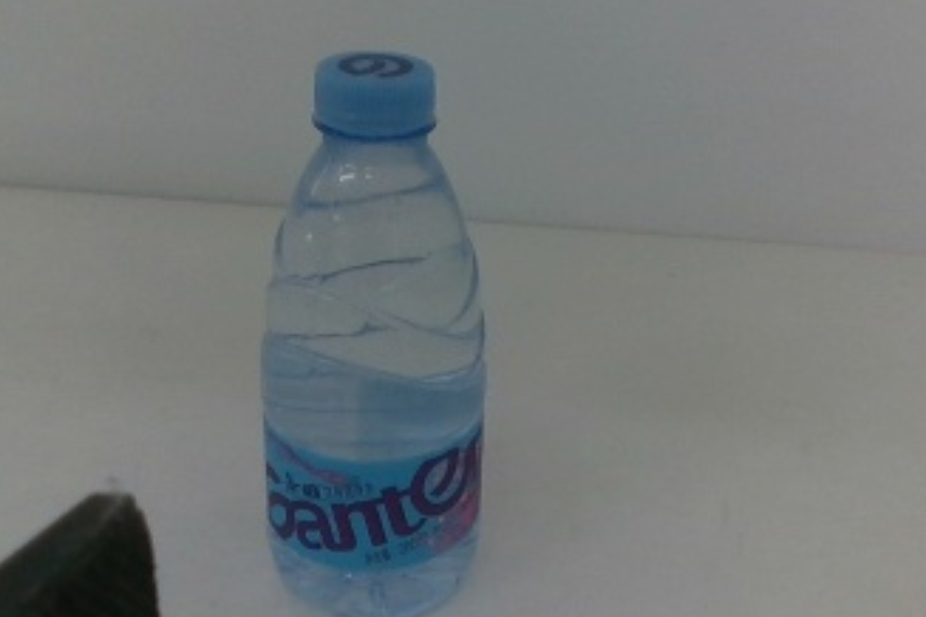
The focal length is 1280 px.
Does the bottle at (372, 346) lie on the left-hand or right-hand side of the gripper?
Left
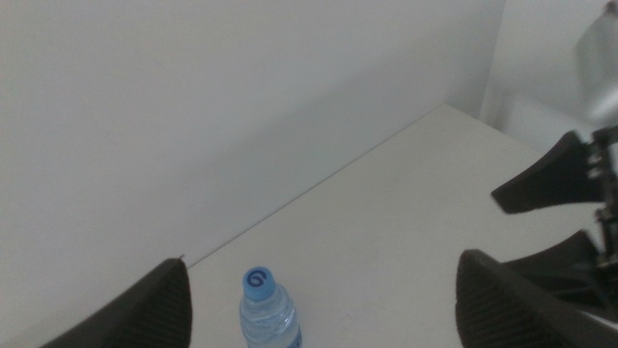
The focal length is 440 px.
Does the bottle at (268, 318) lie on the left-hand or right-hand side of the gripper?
Left
